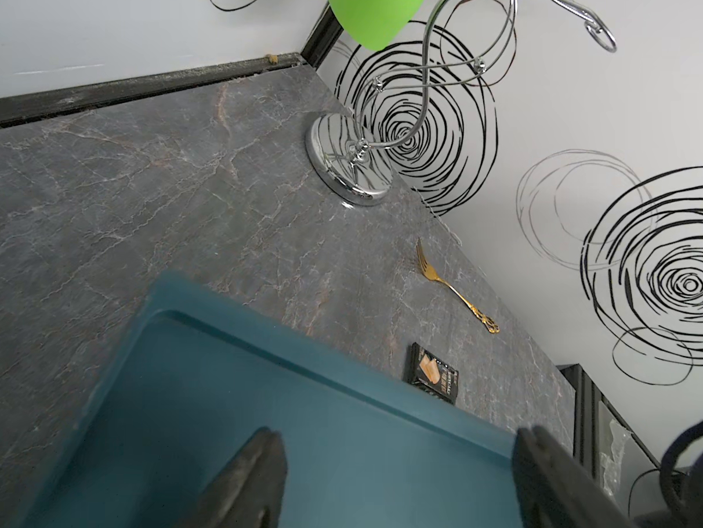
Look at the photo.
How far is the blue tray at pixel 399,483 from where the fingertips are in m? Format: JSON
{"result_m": 0.049}
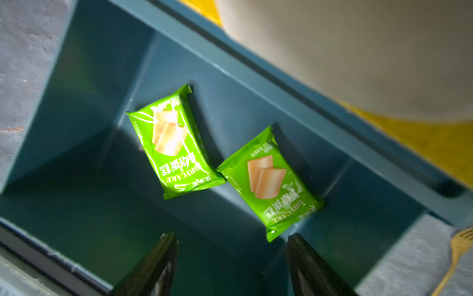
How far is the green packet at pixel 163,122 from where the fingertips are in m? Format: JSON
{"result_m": 0.127}
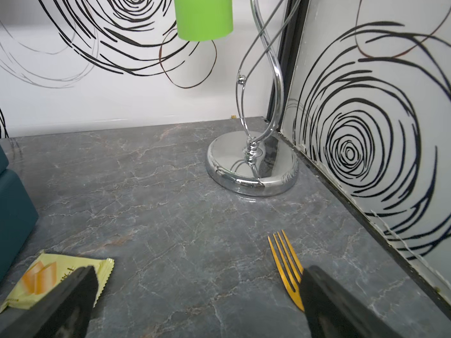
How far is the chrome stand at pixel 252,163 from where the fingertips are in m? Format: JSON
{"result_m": 0.246}
